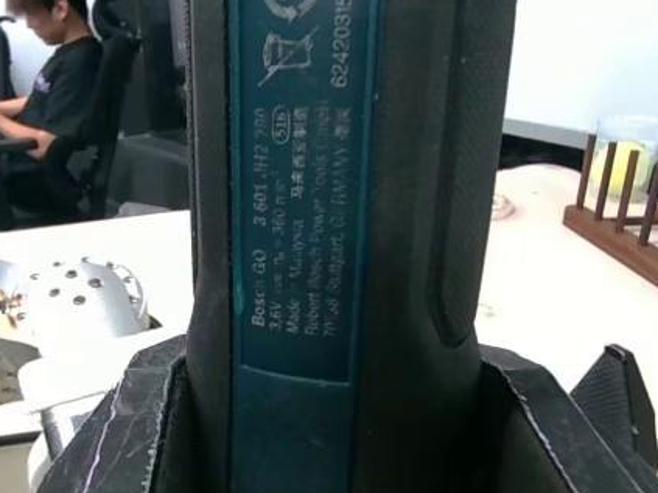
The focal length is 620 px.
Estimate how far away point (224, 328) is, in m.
0.067
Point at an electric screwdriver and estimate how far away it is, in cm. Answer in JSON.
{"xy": [349, 62], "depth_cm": 5.8}
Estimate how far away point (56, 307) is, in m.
0.251
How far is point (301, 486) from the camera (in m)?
0.070
